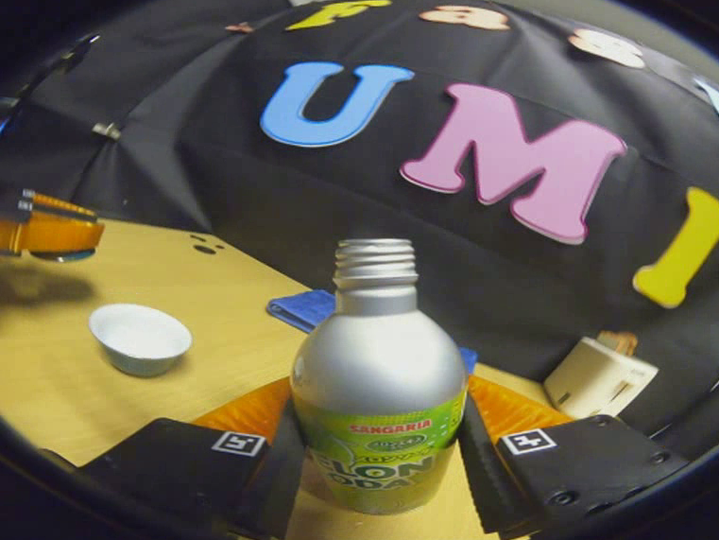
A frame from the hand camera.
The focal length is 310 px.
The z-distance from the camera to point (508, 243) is 48.7 centimeters.
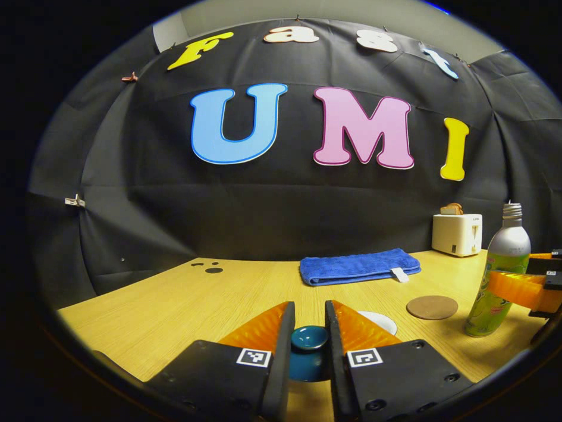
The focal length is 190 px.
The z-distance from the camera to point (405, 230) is 61.1 centimeters.
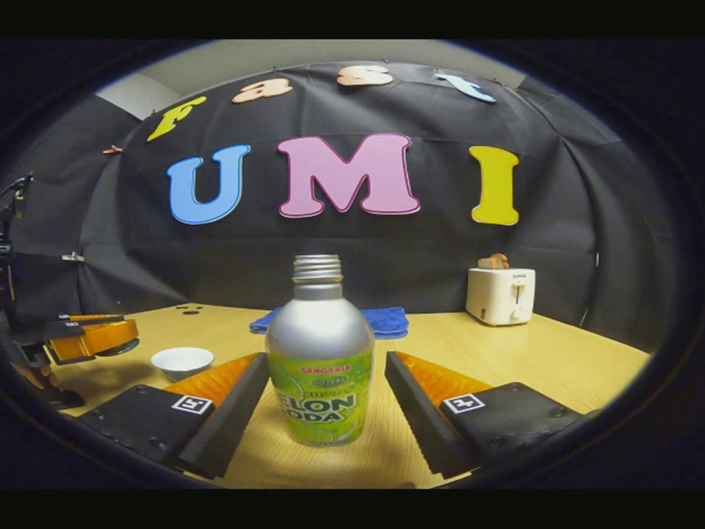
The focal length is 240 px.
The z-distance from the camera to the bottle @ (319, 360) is 11.1 centimeters.
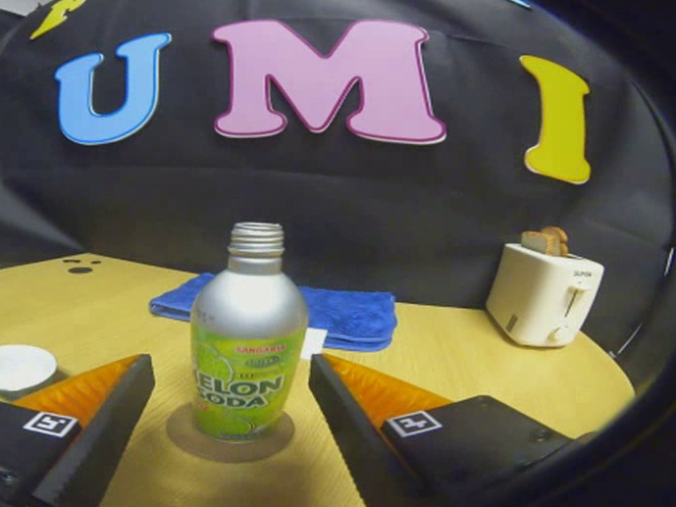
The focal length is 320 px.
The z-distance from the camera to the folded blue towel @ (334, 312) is 42.8 centimeters.
